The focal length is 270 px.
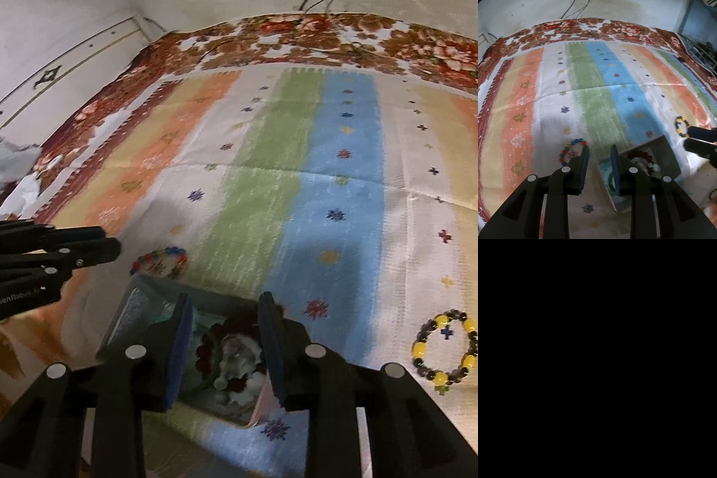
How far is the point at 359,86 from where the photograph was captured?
1.593 feet

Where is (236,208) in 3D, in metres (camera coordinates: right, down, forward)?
(-0.003, -0.039, 0.349)

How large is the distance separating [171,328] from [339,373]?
0.061 m

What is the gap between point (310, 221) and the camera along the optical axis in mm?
311

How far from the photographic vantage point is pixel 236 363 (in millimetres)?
232

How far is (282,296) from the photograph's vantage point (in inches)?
10.45

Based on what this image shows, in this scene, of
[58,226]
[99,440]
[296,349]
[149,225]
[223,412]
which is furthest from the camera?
[58,226]

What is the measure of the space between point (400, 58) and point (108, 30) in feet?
3.996

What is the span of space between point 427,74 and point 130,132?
0.815m

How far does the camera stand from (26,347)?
27.6 cm

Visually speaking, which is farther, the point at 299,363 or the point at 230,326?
the point at 230,326

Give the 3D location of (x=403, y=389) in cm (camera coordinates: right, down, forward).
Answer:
(4.8, 4.4, 5.8)

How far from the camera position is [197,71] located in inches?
28.19

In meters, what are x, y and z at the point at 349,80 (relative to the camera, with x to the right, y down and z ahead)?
(0.262, -0.369, 0.510)

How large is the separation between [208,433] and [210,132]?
18.43 inches

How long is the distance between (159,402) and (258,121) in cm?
47.9

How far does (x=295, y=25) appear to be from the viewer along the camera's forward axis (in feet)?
2.521

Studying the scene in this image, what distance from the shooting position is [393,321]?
0.716ft

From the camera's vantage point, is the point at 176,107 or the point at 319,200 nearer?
the point at 319,200

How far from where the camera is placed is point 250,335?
0.804 feet

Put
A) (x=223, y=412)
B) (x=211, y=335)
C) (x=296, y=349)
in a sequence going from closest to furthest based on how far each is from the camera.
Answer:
(x=296, y=349) → (x=223, y=412) → (x=211, y=335)

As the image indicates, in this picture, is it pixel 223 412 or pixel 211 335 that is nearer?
pixel 223 412

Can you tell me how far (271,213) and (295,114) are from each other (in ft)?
0.792
